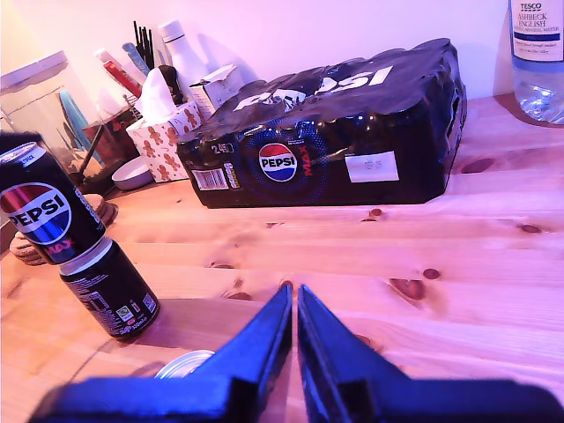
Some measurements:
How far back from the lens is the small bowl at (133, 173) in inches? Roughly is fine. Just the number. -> 35
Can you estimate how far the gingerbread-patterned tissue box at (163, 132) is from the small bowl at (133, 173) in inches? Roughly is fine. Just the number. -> 7
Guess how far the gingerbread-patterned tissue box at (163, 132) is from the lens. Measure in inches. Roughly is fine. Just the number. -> 30
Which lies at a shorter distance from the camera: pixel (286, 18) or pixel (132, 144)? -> pixel (286, 18)
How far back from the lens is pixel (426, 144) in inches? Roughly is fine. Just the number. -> 18
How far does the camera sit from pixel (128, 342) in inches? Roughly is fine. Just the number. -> 18
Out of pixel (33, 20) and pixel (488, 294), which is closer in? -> pixel (488, 294)
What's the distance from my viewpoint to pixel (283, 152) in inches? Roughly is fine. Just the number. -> 21
